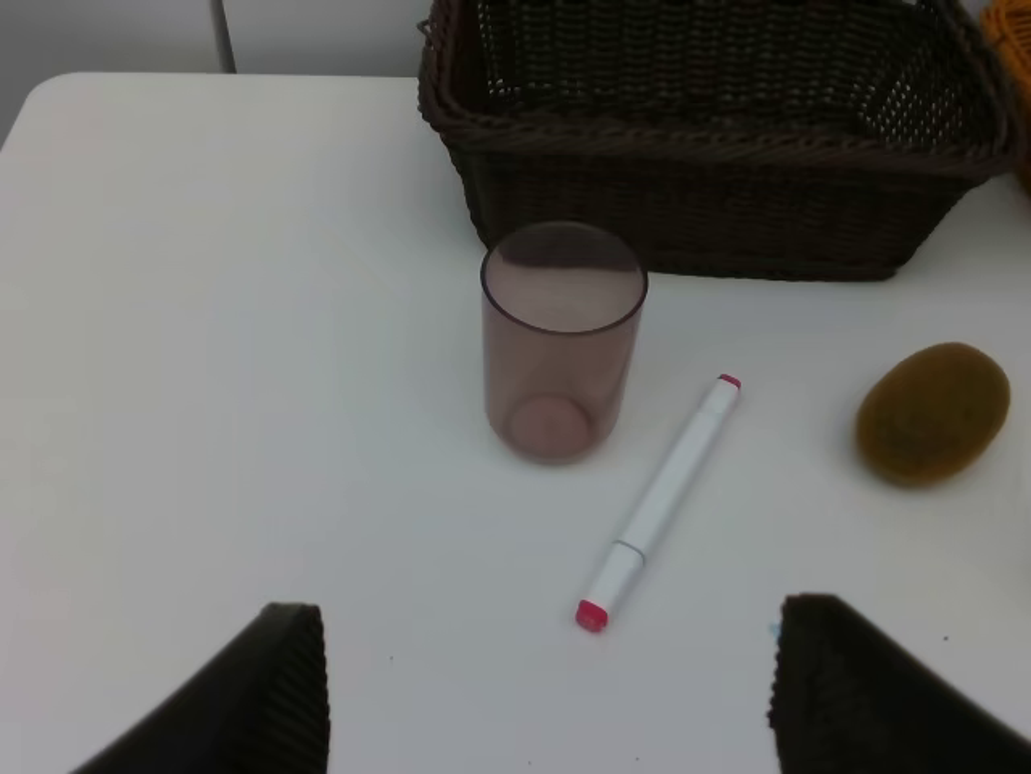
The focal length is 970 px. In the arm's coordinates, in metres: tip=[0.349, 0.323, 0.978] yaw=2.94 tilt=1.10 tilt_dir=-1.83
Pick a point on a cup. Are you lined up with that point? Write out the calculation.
Cup: at (561, 347)
Going straight down, the gripper lands: below the image
Offset right in the image ≈ 0.032 m
Offset up in the image ≈ 0.215 m
Image right, in the arm's axes = (cos(yaw), sin(yaw)) = (cos(2.94), sin(2.94)) = (-0.980, 0.200)
Image up, in the arm's axes = (-sin(yaw), cos(yaw)) = (-0.200, -0.980)
Move = offset right × image right + offset up × image up = 0.032 × (-0.980, 0.200) + 0.215 × (-0.200, -0.980) = (-0.074, -0.204) m
New position = tip + move = (0.349, 0.323) + (-0.074, -0.204) = (0.275, 0.119) m
Distance to move = √((-0.074)² + (-0.204)²) = 0.217 m
Lined up (within 0.02 m)? 0.217 ≥ 0.02, so no
